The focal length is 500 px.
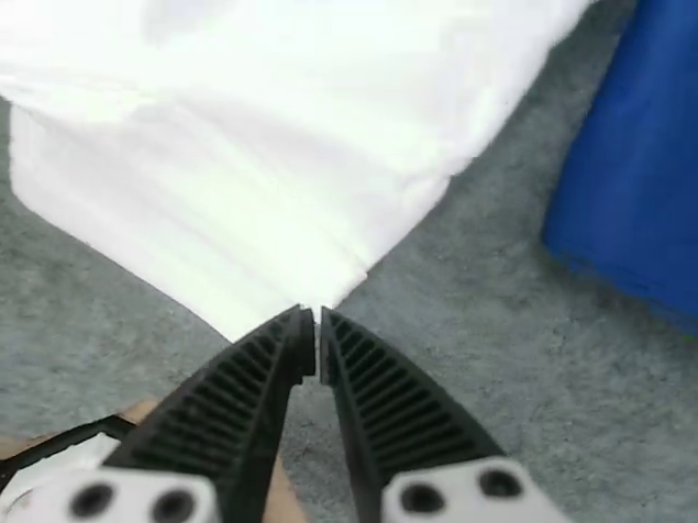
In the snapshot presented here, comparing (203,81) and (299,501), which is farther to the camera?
(299,501)

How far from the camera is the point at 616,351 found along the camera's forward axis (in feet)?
0.636

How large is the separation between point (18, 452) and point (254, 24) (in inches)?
7.98

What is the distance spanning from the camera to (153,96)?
0.145 meters

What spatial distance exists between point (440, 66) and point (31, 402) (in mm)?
200

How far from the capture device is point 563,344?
0.192m

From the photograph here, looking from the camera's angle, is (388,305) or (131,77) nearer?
(131,77)

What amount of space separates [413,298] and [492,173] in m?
0.052

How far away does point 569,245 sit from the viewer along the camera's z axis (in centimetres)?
14.6

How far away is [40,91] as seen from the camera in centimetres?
14.6

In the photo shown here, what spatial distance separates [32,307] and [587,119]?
0.659ft

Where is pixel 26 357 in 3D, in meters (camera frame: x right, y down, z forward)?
(-0.125, 0.037, 0.193)

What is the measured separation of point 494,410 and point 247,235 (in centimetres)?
12.2

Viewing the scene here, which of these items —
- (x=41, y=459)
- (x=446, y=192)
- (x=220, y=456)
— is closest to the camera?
(x=220, y=456)

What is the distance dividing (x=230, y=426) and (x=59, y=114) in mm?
113

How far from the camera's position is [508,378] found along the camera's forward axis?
0.651ft

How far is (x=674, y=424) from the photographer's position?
20.9 cm

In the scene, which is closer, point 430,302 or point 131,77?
point 131,77

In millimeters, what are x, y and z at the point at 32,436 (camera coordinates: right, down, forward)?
(-132, 73, 207)

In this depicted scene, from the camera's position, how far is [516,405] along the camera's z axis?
0.204 m

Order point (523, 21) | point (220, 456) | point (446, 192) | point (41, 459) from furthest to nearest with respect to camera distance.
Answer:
point (41, 459) → point (446, 192) → point (523, 21) → point (220, 456)

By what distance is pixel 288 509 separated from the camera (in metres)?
0.224

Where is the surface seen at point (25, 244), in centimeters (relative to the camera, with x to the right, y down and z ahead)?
(-11.4, -0.6, 17.5)
